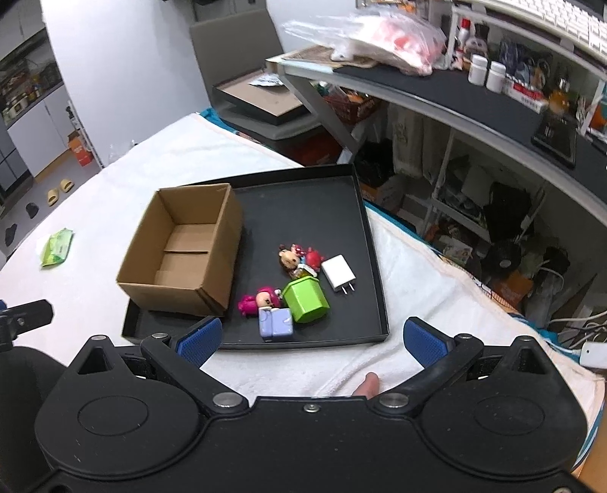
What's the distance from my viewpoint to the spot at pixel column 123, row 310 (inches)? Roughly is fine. Depth: 16 in.
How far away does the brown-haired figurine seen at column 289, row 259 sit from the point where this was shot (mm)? Close to 425 mm.
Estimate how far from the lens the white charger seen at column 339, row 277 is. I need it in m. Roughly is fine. 0.42 m, roughly.
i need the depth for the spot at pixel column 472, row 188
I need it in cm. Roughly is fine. The depth is 74 cm.
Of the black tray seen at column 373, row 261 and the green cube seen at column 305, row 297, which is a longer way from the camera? Probably the black tray.
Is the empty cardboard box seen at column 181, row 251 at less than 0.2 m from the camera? no
